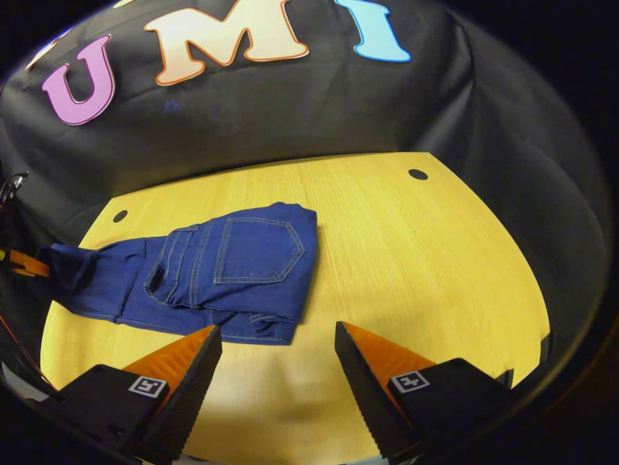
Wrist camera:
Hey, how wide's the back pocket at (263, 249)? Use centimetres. 12.5
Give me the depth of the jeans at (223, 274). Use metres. 0.307
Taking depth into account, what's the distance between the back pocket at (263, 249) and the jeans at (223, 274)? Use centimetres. 7.0
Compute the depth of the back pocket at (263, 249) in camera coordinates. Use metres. 0.320
